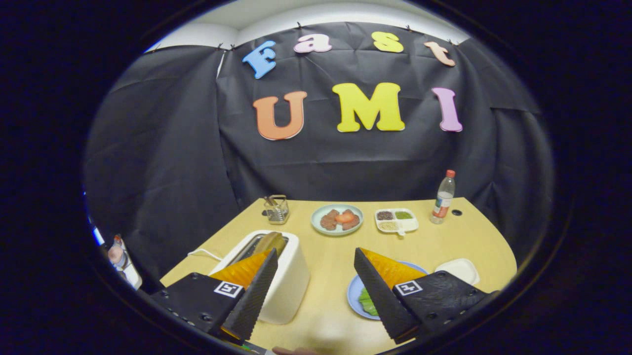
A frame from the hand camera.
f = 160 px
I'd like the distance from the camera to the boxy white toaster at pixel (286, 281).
About 20 cm.
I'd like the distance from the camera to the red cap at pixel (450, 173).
About 41 cm.
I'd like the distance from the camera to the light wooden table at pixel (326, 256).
About 43 cm.
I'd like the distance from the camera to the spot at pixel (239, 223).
About 61 cm.
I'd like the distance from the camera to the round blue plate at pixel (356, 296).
About 25 cm.
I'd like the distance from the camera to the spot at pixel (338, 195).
About 88 cm.
